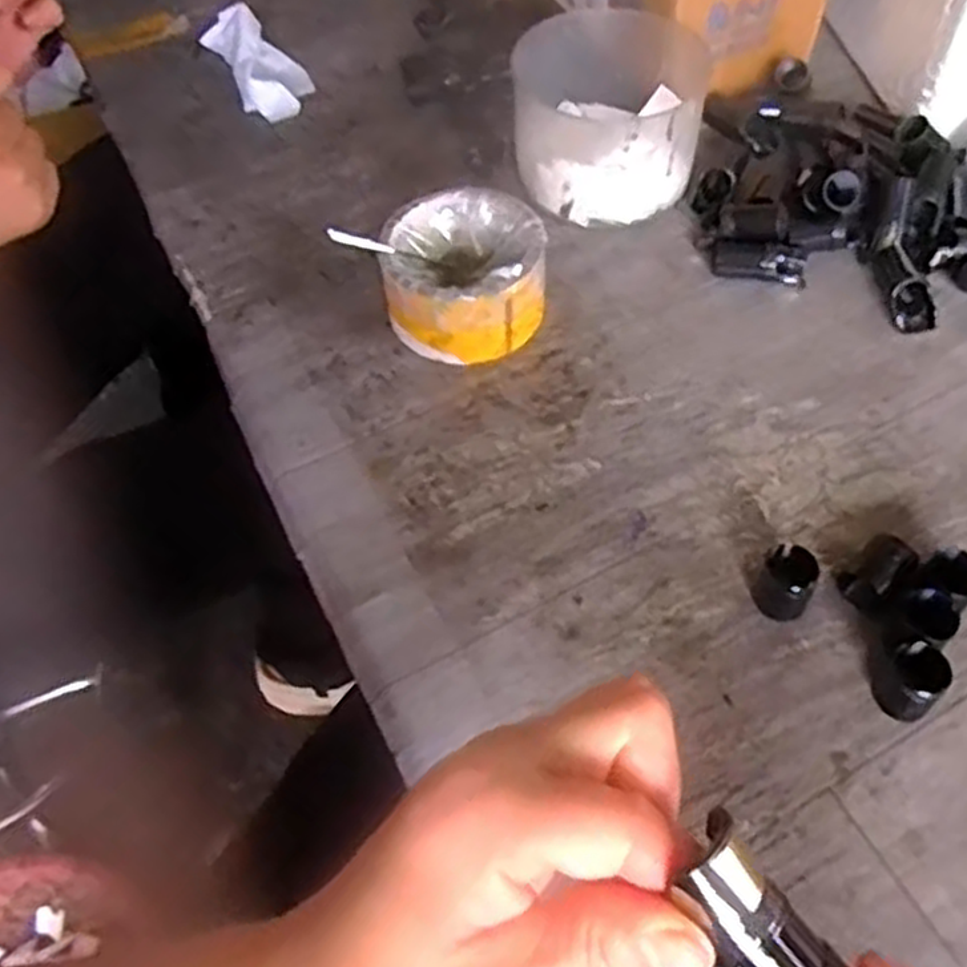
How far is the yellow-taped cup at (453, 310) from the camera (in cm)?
49.3
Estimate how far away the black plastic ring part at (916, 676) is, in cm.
36.5
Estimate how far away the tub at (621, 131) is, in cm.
56.4
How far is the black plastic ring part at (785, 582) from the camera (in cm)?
39.2
